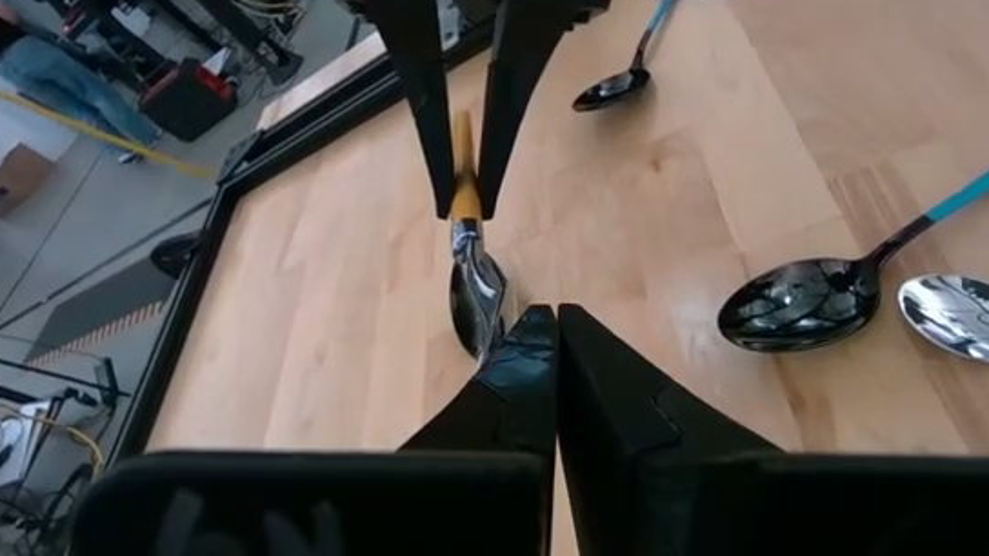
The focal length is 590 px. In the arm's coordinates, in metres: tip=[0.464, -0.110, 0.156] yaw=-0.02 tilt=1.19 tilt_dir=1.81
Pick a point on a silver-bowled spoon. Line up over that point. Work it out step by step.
Silver-bowled spoon: at (966, 313)
Going straight down, the gripper lands at: (772, 549)
Offset right in the image ≈ 0.086 m
Offset up in the image ≈ 0.057 m
Image right, in the arm's axes = (cos(yaw), sin(yaw)) = (cos(-0.02), sin(-0.02)) = (1.000, -0.020)
Image up, in the arm's axes = (-sin(yaw), cos(yaw)) = (0.020, 1.000)
Move = offset right · image right + offset up · image up = 0.086 · (1.000, -0.020) + 0.057 · (0.020, 1.000) = (0.087, 0.055) m
New position = tip + move = (0.464, -0.110) + (0.087, 0.055) = (0.551, -0.055) m
Length of the move = √(0.087² + 0.055²) = 0.103 m
Lined up already (within 0.02 m)? 0.103 ≥ 0.02, so no
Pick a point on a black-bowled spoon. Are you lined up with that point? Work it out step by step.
Black-bowled spoon: at (809, 302)
Going straight down, the gripper lands at: (772, 549)
Offset right in the image ≈ 0.043 m
Offset up in the image ≈ 0.075 m
Image right, in the arm's axes = (cos(yaw), sin(yaw)) = (cos(-0.02), sin(-0.02)) = (1.000, -0.020)
Image up, in the arm's axes = (-sin(yaw), cos(yaw)) = (0.020, 1.000)
Move = offset right · image right + offset up · image up = 0.043 · (1.000, -0.020) + 0.075 · (0.020, 1.000) = (0.044, 0.074) m
New position = tip + move = (0.464, -0.110) + (0.044, 0.074) = (0.508, -0.036) m
Length of the move = √(0.044² + 0.074²) = 0.086 m
Lined up (within 0.02 m)? 0.086 ≥ 0.02, so no
